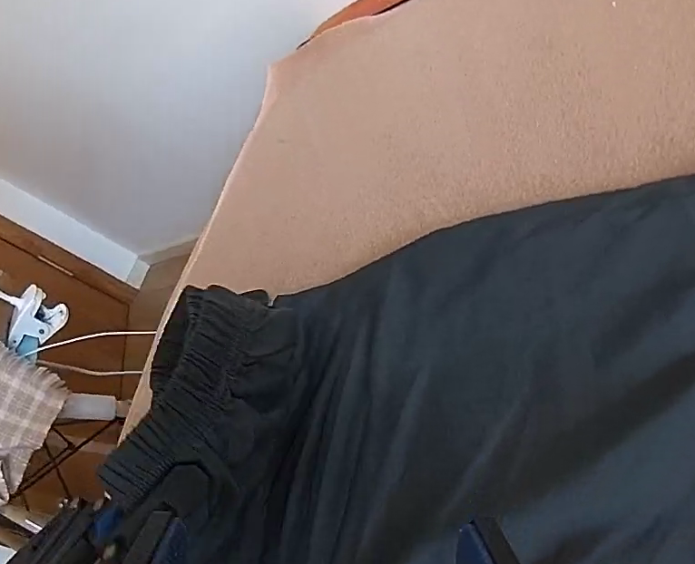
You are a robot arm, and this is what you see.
the spot at pixel (457, 500) depth estimate: 7.4 inches.
depth of the spot at pixel (446, 260): 10.0 inches.
closer one (the spot at pixel (248, 88), the spot at pixel (326, 70)): The spot at pixel (326, 70).
Euclidean the spot at pixel (446, 260)–the spot at pixel (37, 23): 33.7 inches.
camera-nearest of the spot at pixel (656, 544) and the spot at pixel (172, 498): The spot at pixel (656, 544).
sensor-to-spot at pixel (37, 23) distance: 29.6 inches.
direct distance the spot at pixel (326, 70)–the spot at pixel (656, 544): 19.2 inches.
